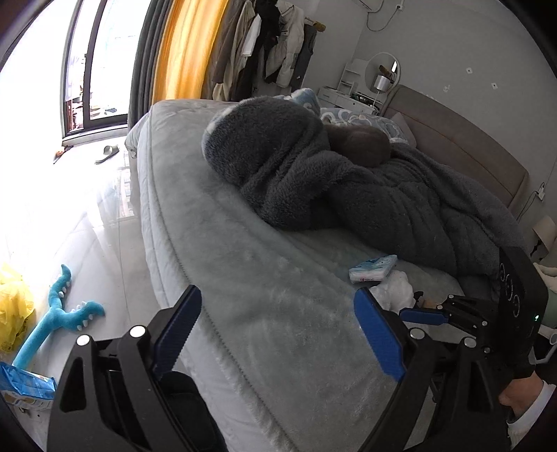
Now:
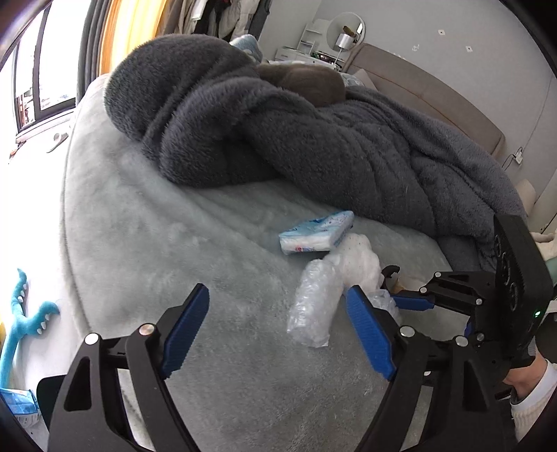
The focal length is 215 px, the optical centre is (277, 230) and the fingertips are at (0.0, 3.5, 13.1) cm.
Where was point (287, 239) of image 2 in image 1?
[355, 273]
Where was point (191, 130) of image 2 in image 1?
[297, 191]
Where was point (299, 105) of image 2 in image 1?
[367, 177]
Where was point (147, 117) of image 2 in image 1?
[251, 169]
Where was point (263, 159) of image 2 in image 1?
[335, 213]
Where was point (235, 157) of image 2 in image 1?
[316, 210]
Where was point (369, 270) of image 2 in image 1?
[405, 294]
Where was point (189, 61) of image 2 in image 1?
[287, 129]
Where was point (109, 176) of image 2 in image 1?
[214, 210]
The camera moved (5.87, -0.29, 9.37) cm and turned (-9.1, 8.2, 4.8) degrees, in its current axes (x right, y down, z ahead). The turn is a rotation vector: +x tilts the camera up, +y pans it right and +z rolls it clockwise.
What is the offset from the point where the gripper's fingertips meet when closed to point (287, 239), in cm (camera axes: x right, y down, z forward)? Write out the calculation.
Match in image 1: (355, 273)
Lens distortion: too large to triangulate
Depth by eye ≈ 19.3 cm
Right of the camera = (x - centre x) × depth / focal length = (287 - 277) × 19.3 / 215 = 0.9 cm
Down from the camera = (y - centre y) × depth / focal length = (239 - 230) × 19.3 / 215 = 0.8 cm
From the fingertips = (right, down, depth) - fingertips = (0.9, 0.8, 19.3) - (0.0, 3.5, 13.1) = (0.9, -2.7, 6.2) cm
If I closed now, would that point be between the fingertips? no
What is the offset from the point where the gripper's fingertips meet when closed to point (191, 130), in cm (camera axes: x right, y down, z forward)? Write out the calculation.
Match in image 1: (297, 191)
Lens distortion: too large to triangulate
Depth by eye ≈ 16.9 cm
Right of the camera ≈ -7.8 cm
Down from the camera ≈ -9.2 cm
From the fingertips = (right, down, depth) - fingertips = (-7.8, -9.2, 16.9) - (0.0, 3.5, 13.1) = (-7.8, -12.7, 3.8) cm
If I closed now, would that point be between the fingertips? no
